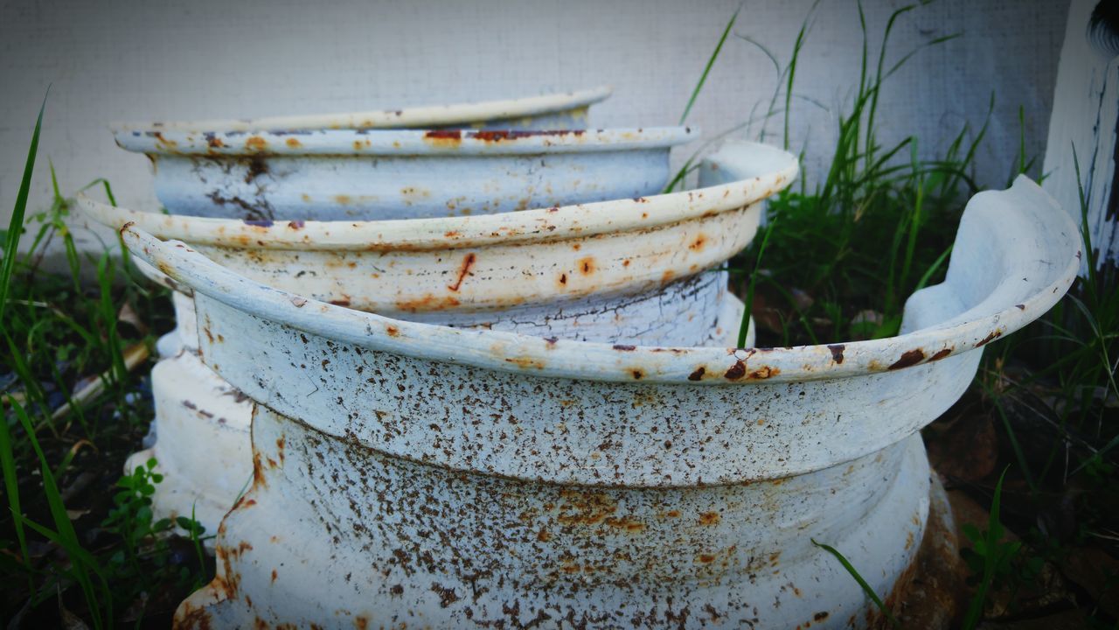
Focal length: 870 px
1. How far away does the green grass blade near x=67, y=528 sit from the point where this was shot?
0.358 metres
